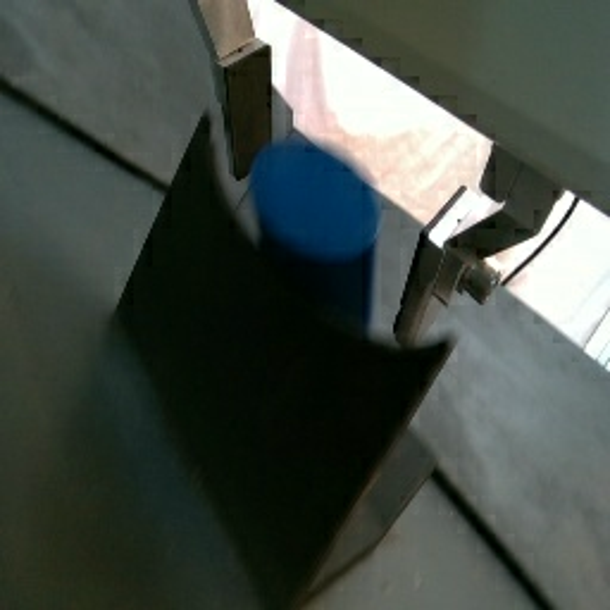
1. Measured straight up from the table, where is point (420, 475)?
Its height is 2.7cm.
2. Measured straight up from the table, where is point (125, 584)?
Its height is 0.0cm.
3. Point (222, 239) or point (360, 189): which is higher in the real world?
Point (360, 189) is higher.
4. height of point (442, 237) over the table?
It's 9.1cm up.
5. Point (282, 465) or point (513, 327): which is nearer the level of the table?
It's point (282, 465).
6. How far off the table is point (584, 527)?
It's 4.6cm up.
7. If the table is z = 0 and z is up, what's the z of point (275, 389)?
Its height is 3.5cm.
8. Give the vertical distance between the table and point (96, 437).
Its height is 0.0cm.
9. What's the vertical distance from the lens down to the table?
The camera is at 7.5cm.
